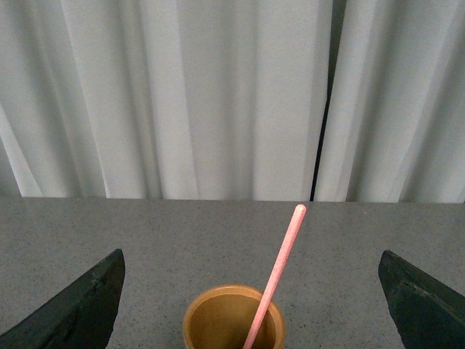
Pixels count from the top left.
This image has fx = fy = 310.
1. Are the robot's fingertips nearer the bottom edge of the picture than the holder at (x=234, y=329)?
no
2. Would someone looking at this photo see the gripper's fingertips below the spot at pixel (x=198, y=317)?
no
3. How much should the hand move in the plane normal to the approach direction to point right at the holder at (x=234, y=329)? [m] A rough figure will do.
0.01 m to the right, 0.20 m down
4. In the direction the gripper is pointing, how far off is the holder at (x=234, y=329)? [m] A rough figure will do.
0.12 m
